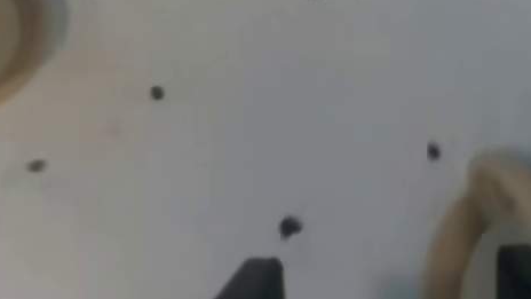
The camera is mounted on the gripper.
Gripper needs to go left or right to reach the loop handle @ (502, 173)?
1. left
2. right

2

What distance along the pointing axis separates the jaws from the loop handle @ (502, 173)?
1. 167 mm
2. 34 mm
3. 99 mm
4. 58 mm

1

